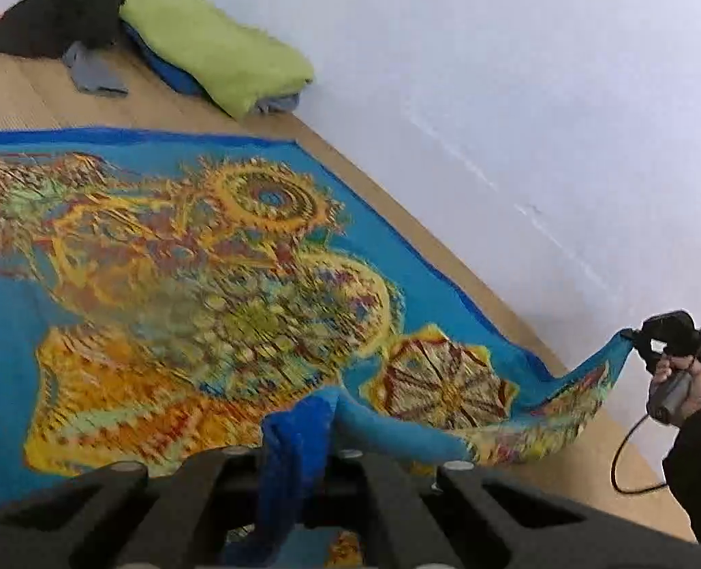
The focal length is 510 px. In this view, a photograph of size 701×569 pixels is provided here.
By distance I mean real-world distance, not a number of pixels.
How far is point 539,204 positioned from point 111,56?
88.7 cm

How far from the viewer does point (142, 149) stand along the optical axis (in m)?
0.669

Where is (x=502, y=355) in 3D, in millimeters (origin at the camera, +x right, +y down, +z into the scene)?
(244, 111, 786)

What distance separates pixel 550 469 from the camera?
656mm

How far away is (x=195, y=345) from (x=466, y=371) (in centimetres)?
39.2

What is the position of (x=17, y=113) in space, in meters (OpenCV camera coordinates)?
(-0.464, -0.252, 0.585)

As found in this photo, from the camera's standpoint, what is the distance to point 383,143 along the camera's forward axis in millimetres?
1030

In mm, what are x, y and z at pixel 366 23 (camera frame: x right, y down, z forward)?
(47, -551, 982)

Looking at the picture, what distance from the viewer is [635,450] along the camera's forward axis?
0.853 m

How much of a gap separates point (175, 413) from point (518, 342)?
2.132 ft

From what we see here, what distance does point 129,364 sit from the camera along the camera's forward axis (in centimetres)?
40.8

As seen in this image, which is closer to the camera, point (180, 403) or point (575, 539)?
point (575, 539)

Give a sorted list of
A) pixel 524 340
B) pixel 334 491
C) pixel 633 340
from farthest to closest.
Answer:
pixel 524 340 > pixel 633 340 > pixel 334 491

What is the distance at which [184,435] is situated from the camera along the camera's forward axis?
0.389 metres

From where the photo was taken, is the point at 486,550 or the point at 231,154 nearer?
the point at 486,550

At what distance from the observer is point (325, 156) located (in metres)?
1.009

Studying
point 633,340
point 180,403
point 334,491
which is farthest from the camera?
point 633,340

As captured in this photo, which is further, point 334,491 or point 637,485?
point 637,485

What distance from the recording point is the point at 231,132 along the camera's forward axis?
2.879ft

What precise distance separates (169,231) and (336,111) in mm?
615

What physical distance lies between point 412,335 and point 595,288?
0.434 m

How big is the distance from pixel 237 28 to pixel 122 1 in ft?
0.867

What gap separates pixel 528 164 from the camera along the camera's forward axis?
90.4 cm
